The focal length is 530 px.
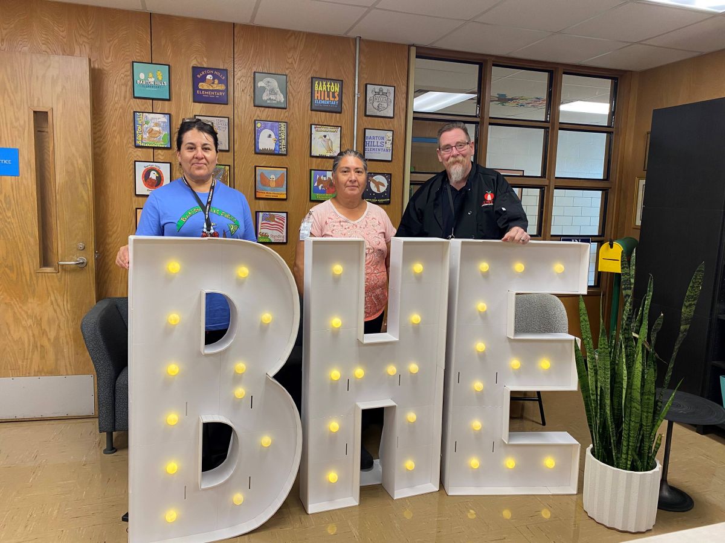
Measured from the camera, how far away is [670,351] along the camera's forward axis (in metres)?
3.82

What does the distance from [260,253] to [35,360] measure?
7.55 ft

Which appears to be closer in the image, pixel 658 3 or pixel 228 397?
pixel 228 397

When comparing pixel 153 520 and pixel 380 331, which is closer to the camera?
pixel 153 520

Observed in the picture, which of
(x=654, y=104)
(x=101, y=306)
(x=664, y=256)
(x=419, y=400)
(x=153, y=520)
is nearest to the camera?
(x=153, y=520)

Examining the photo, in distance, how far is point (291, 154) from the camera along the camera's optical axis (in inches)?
157

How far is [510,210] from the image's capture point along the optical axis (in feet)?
9.57

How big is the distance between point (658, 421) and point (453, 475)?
982 millimetres

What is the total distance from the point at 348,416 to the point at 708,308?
2582 millimetres

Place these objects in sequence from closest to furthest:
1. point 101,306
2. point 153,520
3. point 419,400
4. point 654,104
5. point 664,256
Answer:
point 153,520 < point 419,400 < point 101,306 < point 664,256 < point 654,104

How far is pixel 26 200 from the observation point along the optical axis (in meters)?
3.42

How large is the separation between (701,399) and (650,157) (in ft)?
6.50

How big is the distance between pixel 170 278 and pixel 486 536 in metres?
1.73

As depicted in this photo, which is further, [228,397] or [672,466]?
[672,466]

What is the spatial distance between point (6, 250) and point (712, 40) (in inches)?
201

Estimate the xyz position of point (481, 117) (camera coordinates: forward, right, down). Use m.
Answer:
(4.47, 1.01, -1.30)

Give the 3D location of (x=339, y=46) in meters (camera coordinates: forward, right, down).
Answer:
(3.99, -0.17, -1.70)

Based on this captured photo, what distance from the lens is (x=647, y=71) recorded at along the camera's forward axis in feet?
15.4

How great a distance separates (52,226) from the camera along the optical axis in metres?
3.53

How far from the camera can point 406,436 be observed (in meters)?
2.58

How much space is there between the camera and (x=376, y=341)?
2.49 metres

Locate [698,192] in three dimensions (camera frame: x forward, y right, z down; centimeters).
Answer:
(356, 226, -53)

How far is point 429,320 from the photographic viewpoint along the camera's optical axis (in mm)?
2602
